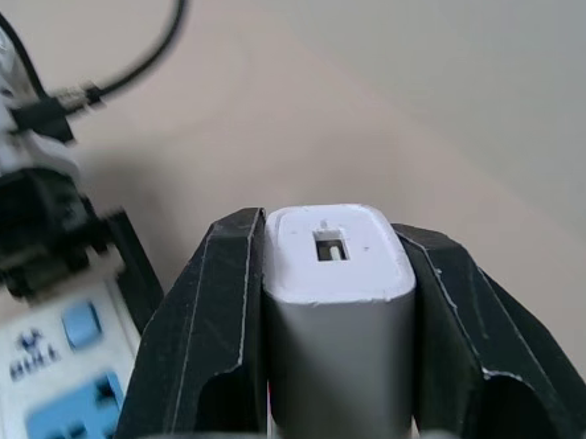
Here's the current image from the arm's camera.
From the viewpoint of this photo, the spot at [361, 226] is 9 centimeters away.
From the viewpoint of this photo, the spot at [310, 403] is 8 centimeters away.
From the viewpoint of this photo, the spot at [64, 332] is 21 centimeters away.
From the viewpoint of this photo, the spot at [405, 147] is 32 centimeters away.
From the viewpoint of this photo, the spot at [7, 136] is 17 centimeters away.
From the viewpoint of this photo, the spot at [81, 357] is 20 centimeters away.
